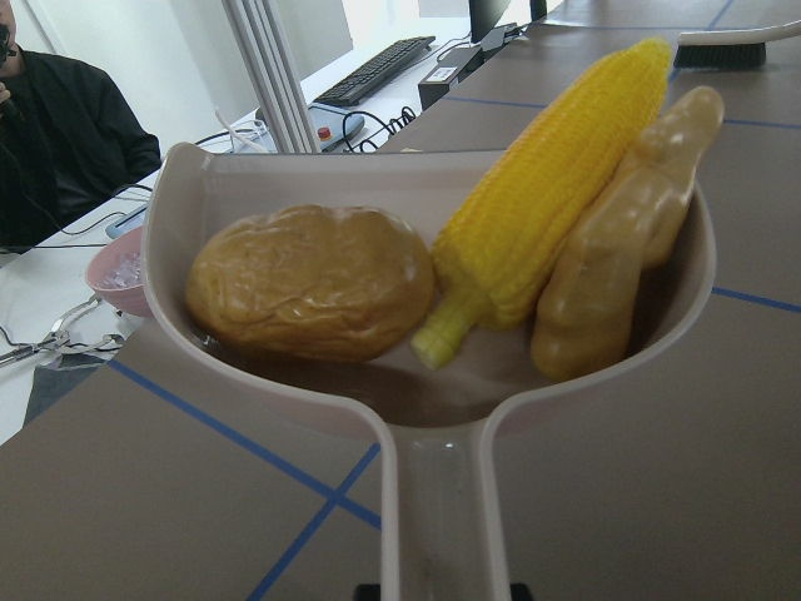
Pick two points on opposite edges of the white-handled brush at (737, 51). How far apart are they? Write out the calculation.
True size ≈ 6.3 cm
Endpoints: (735, 31), (739, 68)
Size in pixels = √((739 − 735)² + (68 − 31)²) = 37 px
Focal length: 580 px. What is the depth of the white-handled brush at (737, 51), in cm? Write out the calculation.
Depth = focal length × true size / size in pixels = 580 × 6.3 / 37 = 98.8 cm
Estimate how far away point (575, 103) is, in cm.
21.1
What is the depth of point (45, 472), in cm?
62.5
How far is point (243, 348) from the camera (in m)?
0.198
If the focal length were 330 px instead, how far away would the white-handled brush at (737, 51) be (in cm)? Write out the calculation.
Depth = focal length × true size / size in pixels = 330 × 6.3 / 37 = 56.2 cm
